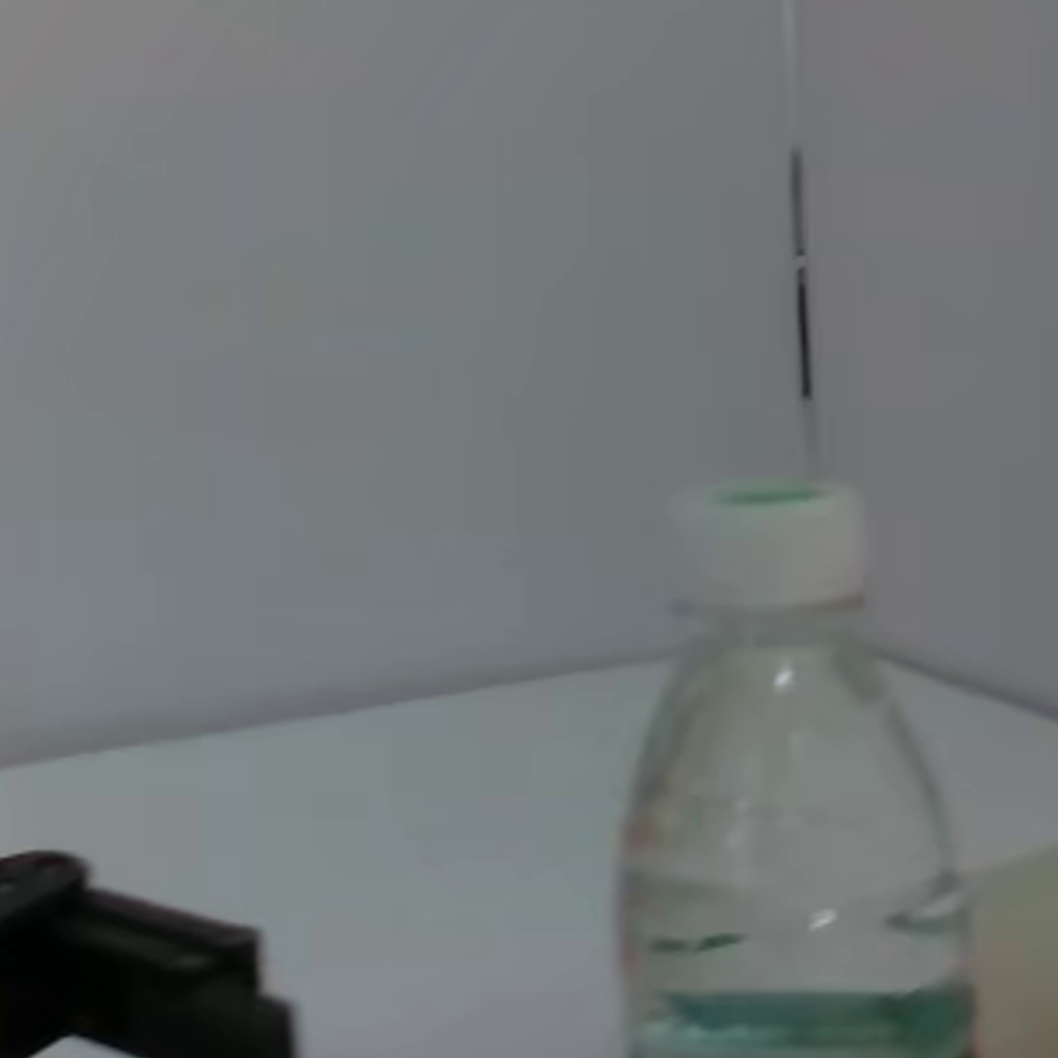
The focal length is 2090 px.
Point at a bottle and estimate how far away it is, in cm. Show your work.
Location: (783, 973)
Endpoints: (619, 926), (968, 913)
Size in pixels = sqrt((968 - 619)^2 + (926 - 913)^2) = 349 px
Actual size ≈ 5.9 cm
Depth = focal length * actual size / size in pixels = 2090 * 5.9 / 349 = 35.3 cm
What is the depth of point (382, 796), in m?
0.80
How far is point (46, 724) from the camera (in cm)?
90.7
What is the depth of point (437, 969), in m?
0.62
